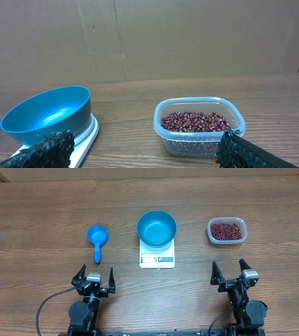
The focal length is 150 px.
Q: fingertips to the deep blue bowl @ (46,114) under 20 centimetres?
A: No
